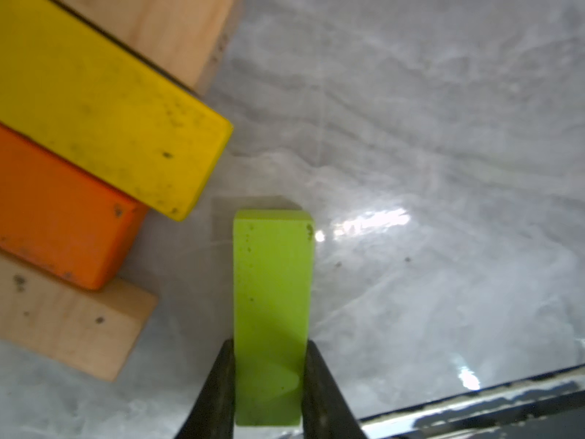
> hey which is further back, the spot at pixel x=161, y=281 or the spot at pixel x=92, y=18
spot at pixel x=161, y=281
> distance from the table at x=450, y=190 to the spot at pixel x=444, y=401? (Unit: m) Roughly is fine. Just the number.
0.09
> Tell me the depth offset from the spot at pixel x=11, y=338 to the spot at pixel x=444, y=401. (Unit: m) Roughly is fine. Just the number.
0.05
